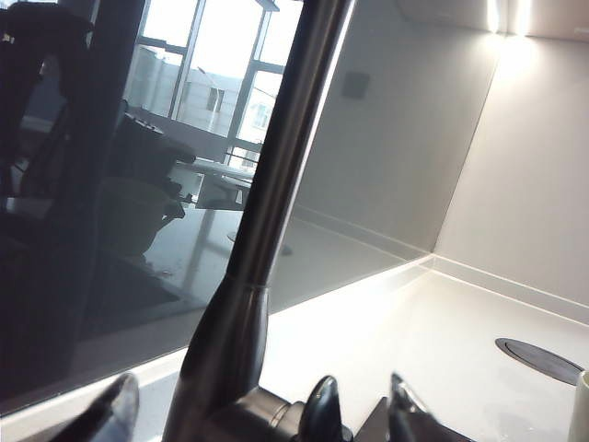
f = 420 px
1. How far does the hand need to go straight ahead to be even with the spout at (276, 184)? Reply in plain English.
Only counting the approach direction, the spout at (276, 184) is forward of the fingertip plane by 12.4 cm.
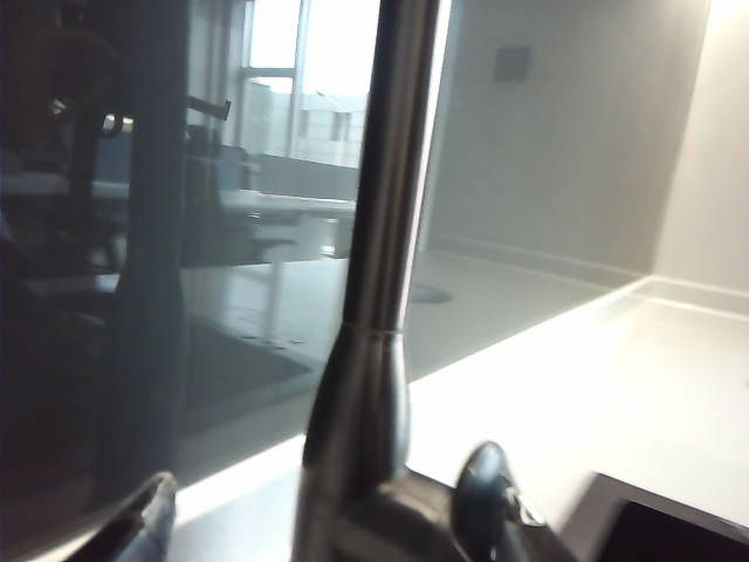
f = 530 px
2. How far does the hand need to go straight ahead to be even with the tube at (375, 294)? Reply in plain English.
Only counting the approach direction, the tube at (375, 294) is forward of the fingertip plane by 10.1 cm.
